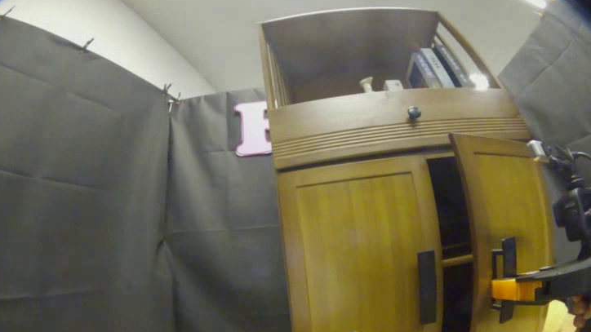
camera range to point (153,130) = 1.150 meters.
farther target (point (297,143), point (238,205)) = Point (238,205).
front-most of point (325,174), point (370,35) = Point (325,174).
